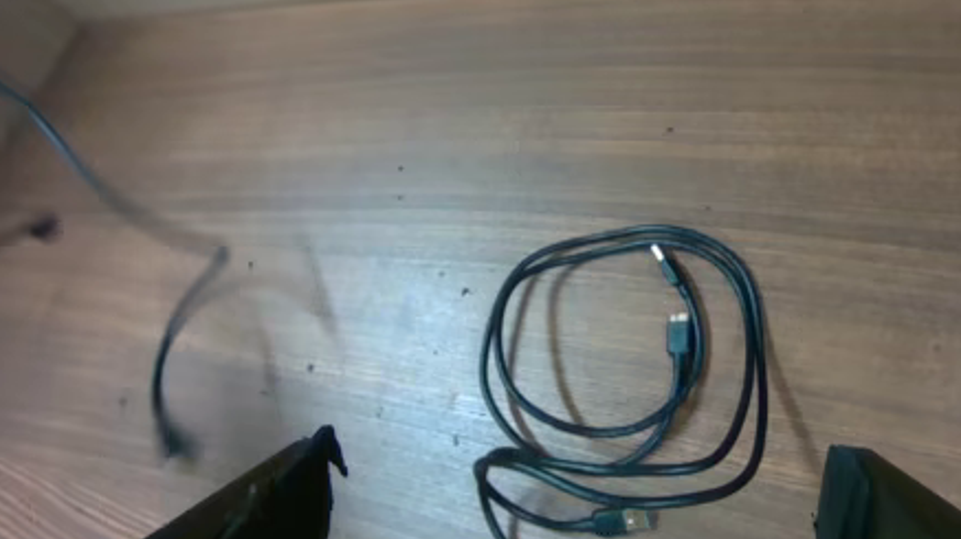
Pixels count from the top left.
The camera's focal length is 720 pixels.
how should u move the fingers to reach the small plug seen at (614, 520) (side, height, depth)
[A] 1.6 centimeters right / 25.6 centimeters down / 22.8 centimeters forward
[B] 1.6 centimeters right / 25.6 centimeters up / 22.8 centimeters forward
A
